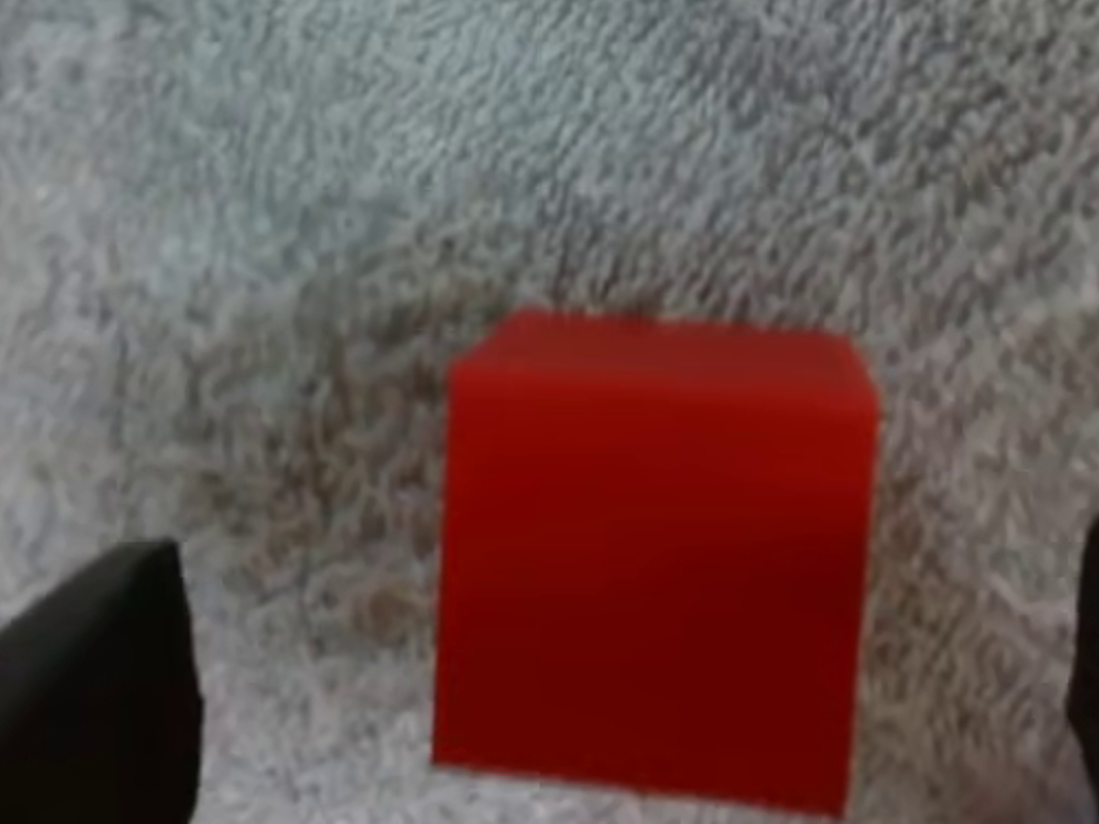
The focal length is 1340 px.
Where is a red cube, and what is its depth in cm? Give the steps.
Pixel: (655, 556)
Endpoints: (440, 540), (864, 577)
Span in the image = sqrt((864 - 440)^2 + (577 - 540)^2) = 426 px
True span ≈ 3.8 cm
Depth = focal length * true span / span in the image = 1340 * 3.8 / 426 = 12.0 cm
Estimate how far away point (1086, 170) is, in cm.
14.7
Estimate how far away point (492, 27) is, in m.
0.147
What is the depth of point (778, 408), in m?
0.119
